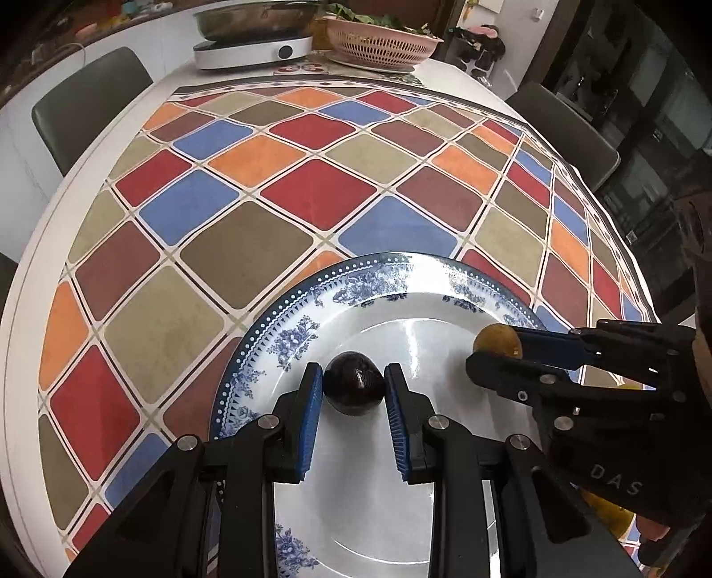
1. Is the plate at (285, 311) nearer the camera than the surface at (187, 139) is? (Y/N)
Y
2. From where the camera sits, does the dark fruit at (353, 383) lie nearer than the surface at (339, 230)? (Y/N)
Y
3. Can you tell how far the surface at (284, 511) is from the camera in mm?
It's roughly 96 millimetres from the lens.
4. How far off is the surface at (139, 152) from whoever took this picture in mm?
About 202 millimetres.
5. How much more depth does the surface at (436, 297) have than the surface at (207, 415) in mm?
42 millimetres.
